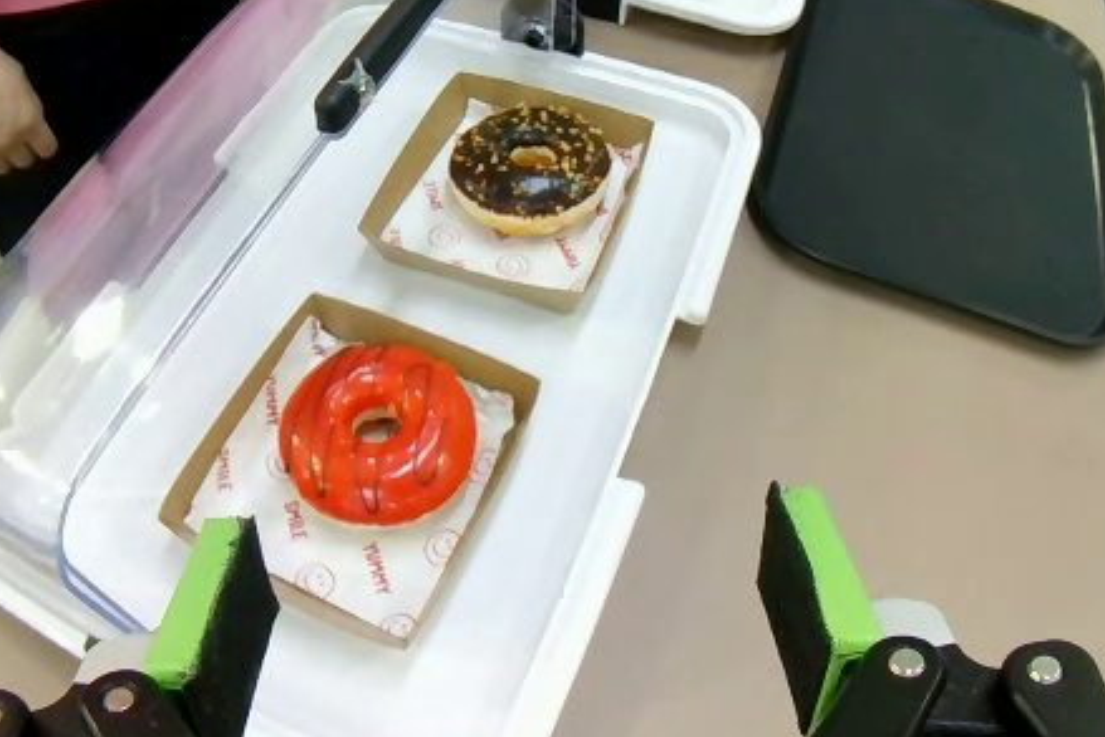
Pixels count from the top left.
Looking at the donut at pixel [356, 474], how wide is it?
0.09 m
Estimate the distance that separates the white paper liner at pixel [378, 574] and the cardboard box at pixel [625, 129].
0.31 m
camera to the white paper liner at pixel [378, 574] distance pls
0.40 m
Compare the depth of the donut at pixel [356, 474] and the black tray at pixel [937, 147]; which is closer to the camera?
the donut
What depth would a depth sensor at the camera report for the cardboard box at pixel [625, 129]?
0.56 m
